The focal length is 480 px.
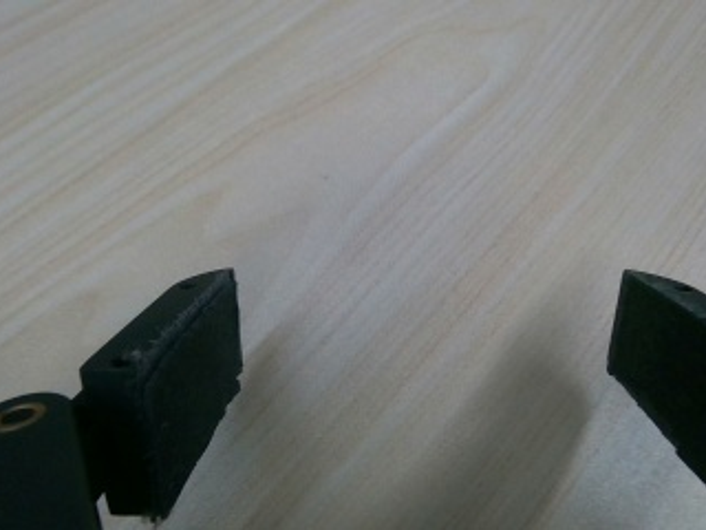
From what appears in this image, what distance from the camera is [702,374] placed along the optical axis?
0.226 ft

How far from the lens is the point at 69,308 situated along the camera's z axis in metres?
0.12

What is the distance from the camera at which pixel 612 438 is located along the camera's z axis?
0.10m

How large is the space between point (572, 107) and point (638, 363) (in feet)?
0.29

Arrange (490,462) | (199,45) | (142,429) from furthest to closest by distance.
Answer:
(199,45), (490,462), (142,429)

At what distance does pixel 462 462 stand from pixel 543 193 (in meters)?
0.07

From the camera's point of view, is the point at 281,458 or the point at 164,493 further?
the point at 281,458

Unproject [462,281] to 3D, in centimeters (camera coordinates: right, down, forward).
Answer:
(2.7, 0.4, 11.8)

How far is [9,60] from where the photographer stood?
0.15m

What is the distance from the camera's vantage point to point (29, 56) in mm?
155

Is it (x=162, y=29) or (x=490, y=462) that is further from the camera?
(x=162, y=29)

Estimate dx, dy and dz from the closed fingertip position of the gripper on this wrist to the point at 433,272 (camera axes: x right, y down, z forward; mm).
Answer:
(3, -6, 7)

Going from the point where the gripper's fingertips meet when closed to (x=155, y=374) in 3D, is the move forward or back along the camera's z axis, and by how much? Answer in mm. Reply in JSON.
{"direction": "back", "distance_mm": 47}

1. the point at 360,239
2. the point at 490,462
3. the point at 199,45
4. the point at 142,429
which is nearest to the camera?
the point at 142,429

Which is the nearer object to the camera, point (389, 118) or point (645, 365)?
point (645, 365)

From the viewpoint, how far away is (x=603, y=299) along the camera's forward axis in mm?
115

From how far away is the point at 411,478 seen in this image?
100 mm

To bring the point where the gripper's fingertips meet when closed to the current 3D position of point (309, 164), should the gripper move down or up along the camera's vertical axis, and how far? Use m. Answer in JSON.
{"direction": "up", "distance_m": 0.035}

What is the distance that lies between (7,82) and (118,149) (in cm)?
4.5

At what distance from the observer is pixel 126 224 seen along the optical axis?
12.8cm

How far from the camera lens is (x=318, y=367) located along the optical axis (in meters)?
0.11

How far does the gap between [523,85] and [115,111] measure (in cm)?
12.2

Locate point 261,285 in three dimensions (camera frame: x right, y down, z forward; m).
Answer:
(-0.022, 0.005, 0.120)

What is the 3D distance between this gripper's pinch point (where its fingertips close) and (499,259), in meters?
0.02

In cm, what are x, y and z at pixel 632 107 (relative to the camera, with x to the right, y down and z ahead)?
(8.5, -4.8, 13.9)

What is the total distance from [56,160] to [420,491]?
0.13 m

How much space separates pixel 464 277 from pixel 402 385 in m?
0.03
